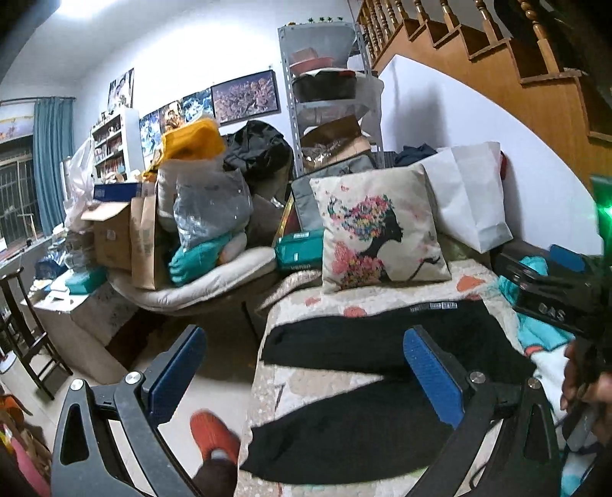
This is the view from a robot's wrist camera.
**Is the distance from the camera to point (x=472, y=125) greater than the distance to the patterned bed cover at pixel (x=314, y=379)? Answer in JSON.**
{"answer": true}

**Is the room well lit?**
Yes, the room is brightly lit, with a bright light at the upper left.

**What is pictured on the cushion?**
It shows a dark silhouette of a woman with colourful flowers for hair.

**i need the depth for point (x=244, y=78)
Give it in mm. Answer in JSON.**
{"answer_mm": 1920}

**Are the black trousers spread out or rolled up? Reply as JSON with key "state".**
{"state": "spread out"}

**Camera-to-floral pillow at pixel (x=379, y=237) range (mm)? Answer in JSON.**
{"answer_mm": 625}

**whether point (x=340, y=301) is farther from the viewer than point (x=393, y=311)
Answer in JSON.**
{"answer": true}

